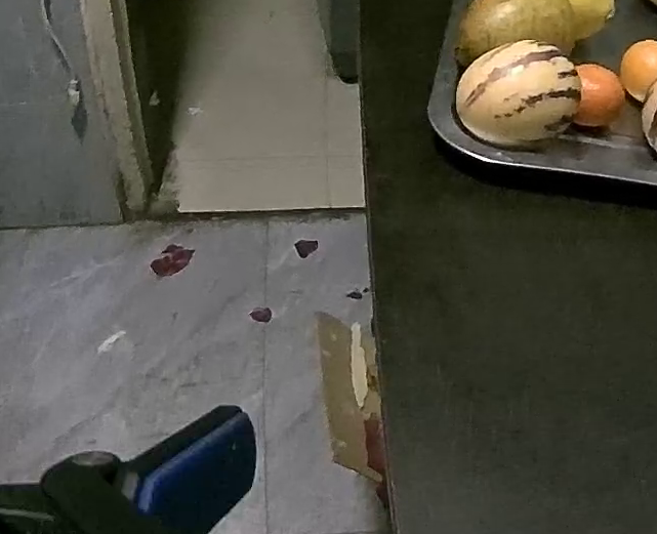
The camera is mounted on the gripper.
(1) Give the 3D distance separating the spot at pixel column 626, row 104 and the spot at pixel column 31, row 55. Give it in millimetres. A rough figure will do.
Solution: 994mm
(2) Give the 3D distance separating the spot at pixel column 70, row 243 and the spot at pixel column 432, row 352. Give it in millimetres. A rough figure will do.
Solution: 1187mm
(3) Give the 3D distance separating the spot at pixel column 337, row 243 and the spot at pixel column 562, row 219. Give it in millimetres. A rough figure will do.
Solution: 1011mm
